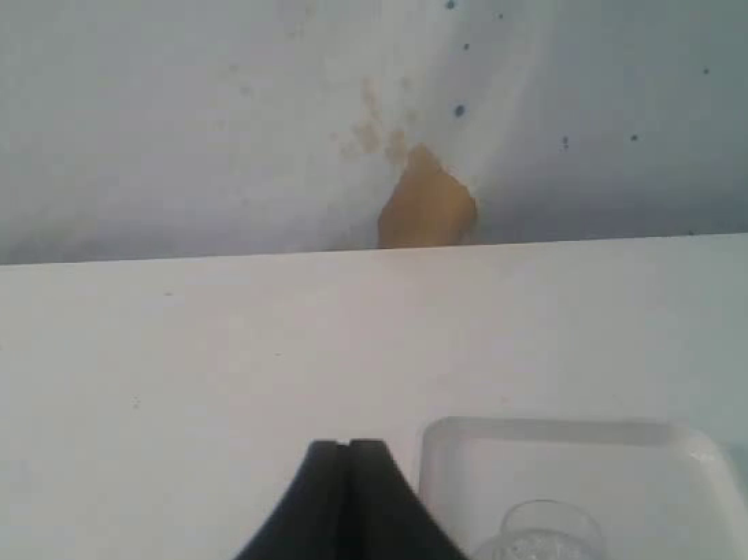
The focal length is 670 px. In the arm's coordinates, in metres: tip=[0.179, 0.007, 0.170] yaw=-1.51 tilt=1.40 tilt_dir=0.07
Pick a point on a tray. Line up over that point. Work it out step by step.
Tray: pixel (667, 481)
Where the gripper would land: below the picture
Offset right in the picture ~ 0.173 m
Offset up in the picture ~ 0.193 m
Picture right, in the arm's axes = (cos(yaw), sin(yaw)) = (cos(-1.51), sin(-1.51)) = (0.061, -0.998)
Picture up, in the arm's axes = (-sin(yaw), cos(yaw)) = (0.998, 0.061)
Move = offset right * picture right + offset up * picture up = 0.173 * (0.061, -0.998) + 0.193 * (0.998, 0.061) = (0.203, -0.161) m
New position = tip + move = (0.179, 0.007) + (0.203, -0.161) = (0.382, -0.154) m
Length of the move = sqrt(0.203**2 + (-0.161)**2) = 0.259 m
Lined up already (within 0.02 m)? 0.259 >= 0.02, so no
